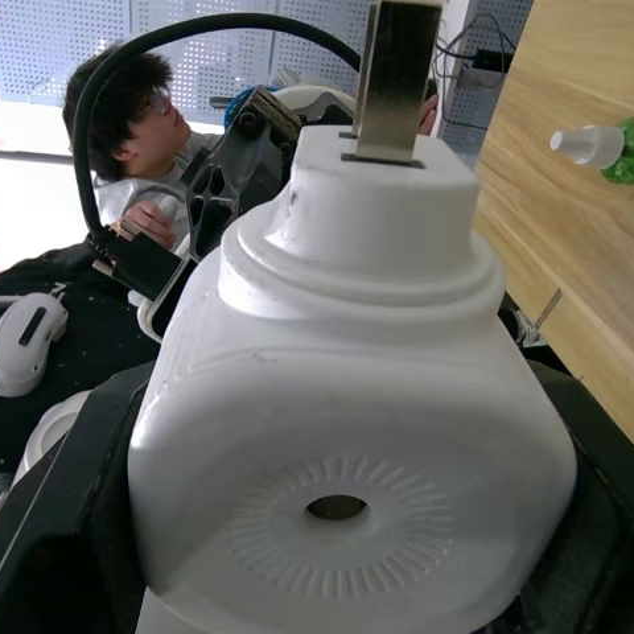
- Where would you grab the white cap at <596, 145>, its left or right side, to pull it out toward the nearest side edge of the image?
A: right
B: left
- A
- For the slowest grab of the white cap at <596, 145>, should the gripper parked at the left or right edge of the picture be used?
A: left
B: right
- A
